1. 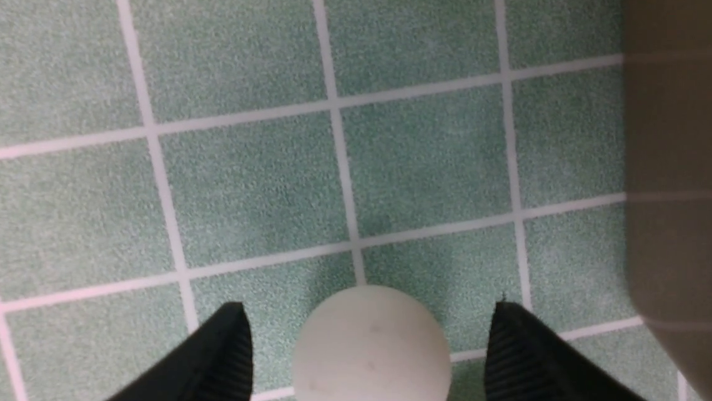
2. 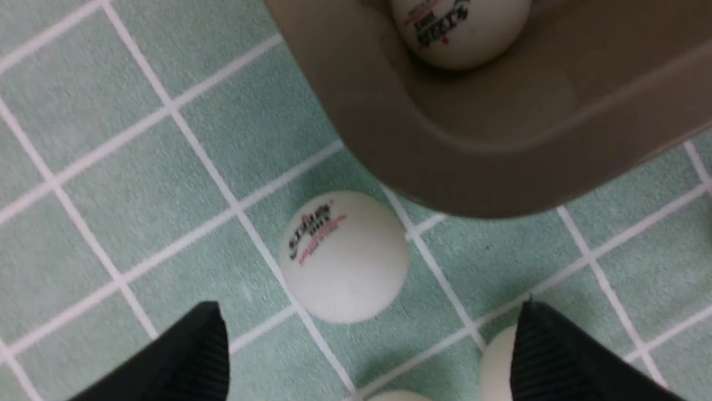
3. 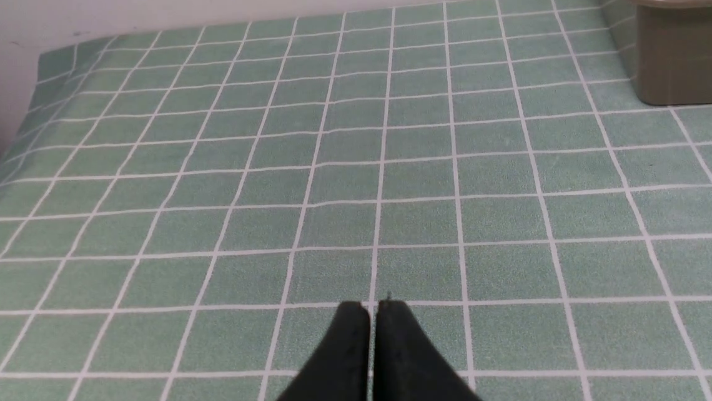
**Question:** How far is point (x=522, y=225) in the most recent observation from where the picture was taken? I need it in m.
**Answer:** ~0.316 meters

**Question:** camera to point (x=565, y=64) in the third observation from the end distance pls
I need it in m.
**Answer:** ~0.159 meters

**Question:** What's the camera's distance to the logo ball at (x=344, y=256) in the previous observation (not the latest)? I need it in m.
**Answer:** ~0.159 meters

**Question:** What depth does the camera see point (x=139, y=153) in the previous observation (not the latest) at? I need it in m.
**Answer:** ~0.193 meters

